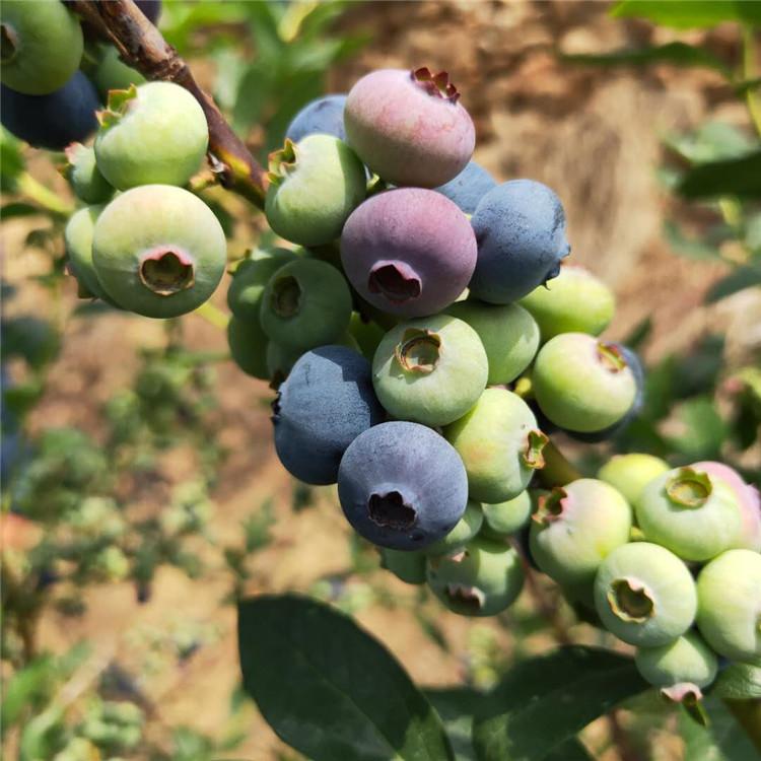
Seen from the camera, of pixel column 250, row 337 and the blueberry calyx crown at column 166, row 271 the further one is pixel column 250, row 337.
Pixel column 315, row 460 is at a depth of fourteen centimetres.
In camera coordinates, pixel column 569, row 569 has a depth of fifteen centimetres.
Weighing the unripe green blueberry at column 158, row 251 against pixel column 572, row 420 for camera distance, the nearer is the unripe green blueberry at column 158, row 251.
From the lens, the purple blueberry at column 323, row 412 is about fourteen centimetres away.
